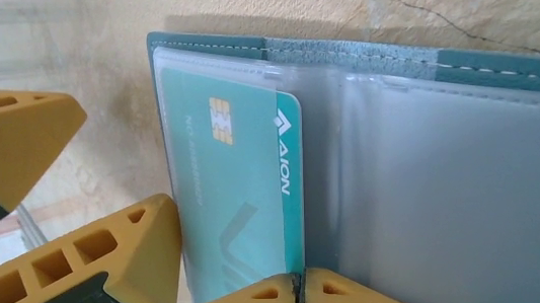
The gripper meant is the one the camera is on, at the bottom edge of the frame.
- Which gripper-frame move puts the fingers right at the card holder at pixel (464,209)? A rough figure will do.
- right: 28 mm / up: 32 mm / back: 12 mm
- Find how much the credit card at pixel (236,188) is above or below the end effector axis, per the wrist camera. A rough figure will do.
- up: 16 mm
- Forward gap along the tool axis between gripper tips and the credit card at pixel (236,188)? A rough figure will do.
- 18 mm
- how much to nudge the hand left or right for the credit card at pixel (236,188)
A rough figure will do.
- left: 17 mm
